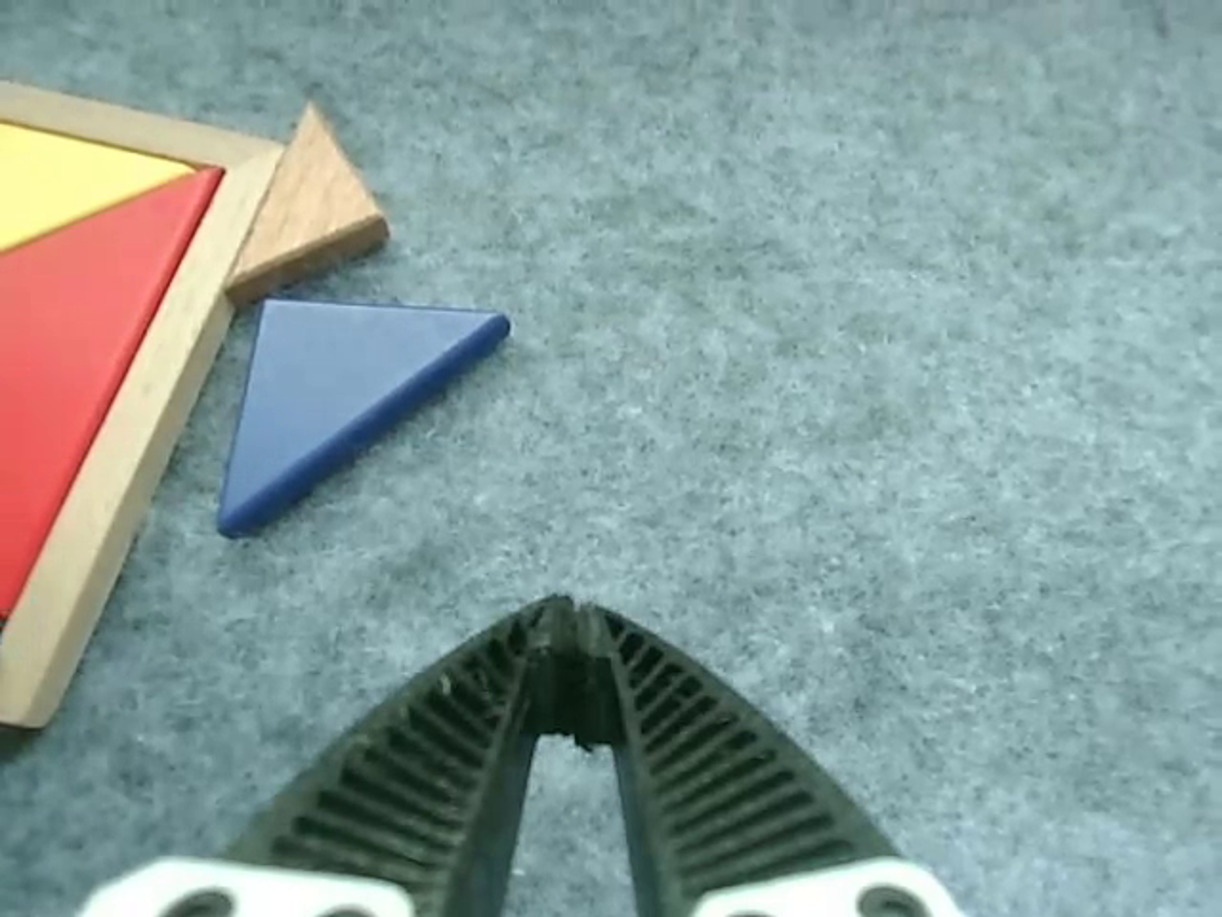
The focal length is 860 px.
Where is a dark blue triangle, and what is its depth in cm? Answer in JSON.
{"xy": [337, 390], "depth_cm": 16.0}
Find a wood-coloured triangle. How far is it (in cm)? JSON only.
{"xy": [304, 201], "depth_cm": 17.5}
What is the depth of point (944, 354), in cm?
18.0
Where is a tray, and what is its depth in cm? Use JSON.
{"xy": [117, 480], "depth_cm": 15.3}
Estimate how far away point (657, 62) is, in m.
0.206
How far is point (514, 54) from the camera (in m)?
0.205
